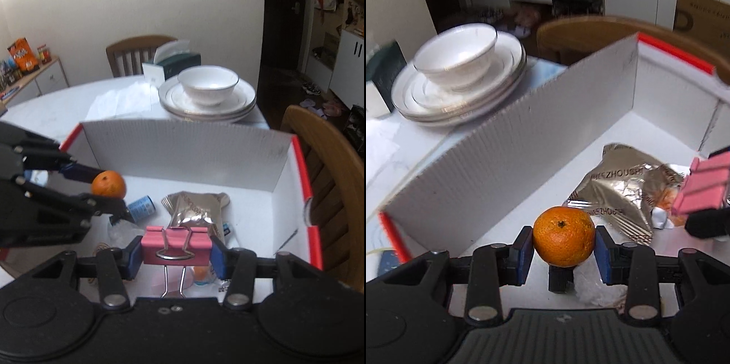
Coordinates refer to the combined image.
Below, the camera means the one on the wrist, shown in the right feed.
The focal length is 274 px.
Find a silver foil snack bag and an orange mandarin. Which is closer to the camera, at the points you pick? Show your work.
Silver foil snack bag: pixel (624, 187), depth ≈ 22.1 cm
Orange mandarin: pixel (564, 241), depth ≈ 13.5 cm
Depths: 13.5 < 22.1
Closer to the camera: orange mandarin
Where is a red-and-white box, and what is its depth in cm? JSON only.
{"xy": [529, 128], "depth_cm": 21.8}
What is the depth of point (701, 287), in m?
0.068
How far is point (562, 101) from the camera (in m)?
0.230
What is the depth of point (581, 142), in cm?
28.7
